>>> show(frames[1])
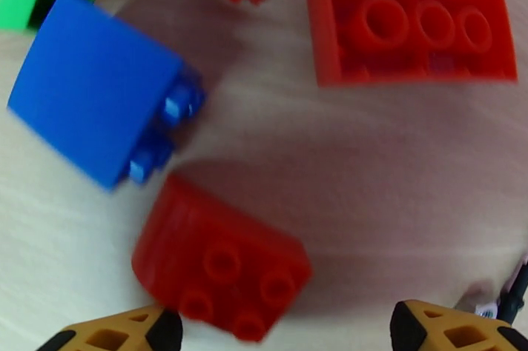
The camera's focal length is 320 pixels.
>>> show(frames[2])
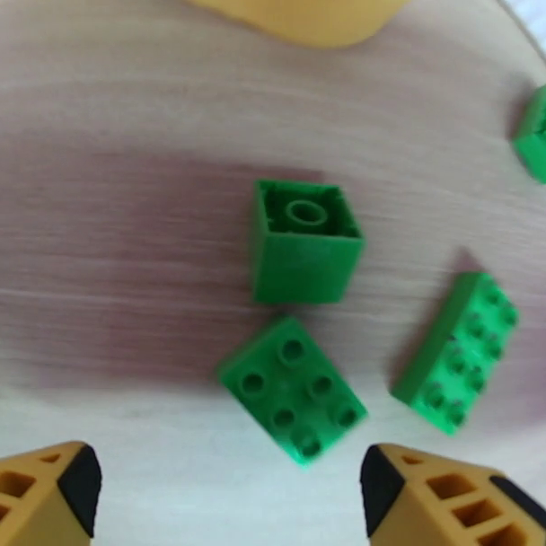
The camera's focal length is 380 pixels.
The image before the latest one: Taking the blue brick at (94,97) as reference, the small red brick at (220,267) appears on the right side in the photo.
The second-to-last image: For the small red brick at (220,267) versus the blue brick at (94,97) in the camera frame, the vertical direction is down.
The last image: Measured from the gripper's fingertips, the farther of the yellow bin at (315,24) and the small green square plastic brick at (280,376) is the yellow bin.
